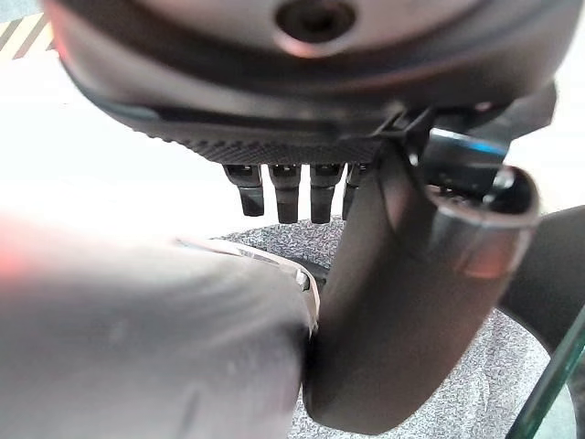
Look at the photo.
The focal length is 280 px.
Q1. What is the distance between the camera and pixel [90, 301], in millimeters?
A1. 64 millimeters

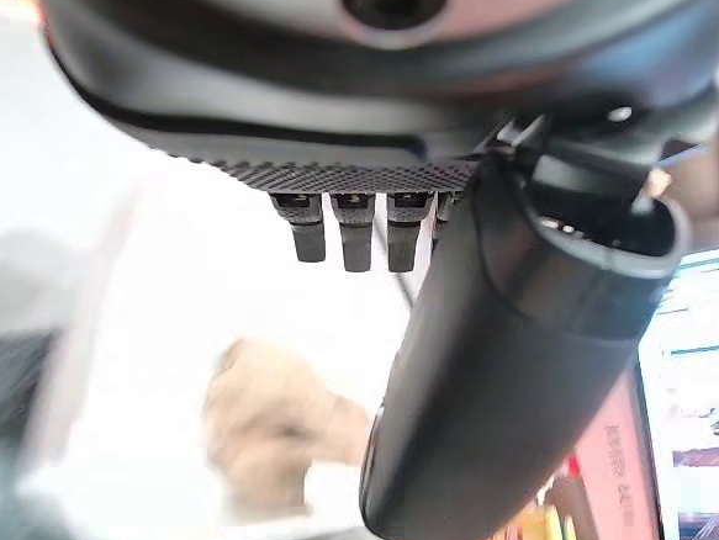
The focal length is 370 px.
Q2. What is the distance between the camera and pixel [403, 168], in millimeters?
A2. 67 millimeters

